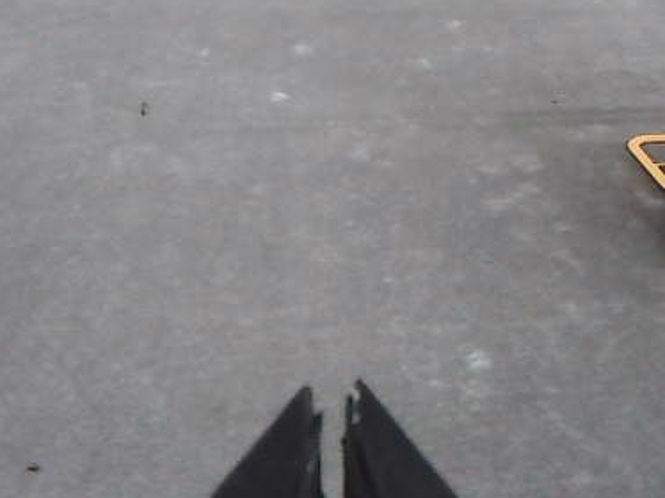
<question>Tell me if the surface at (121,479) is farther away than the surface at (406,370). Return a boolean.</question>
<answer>False</answer>
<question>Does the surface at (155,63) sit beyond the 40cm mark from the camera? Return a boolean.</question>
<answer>True</answer>
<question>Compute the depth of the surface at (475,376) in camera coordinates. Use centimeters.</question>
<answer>28.6cm</answer>
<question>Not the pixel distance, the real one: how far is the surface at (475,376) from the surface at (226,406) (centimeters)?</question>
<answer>8.7cm</answer>
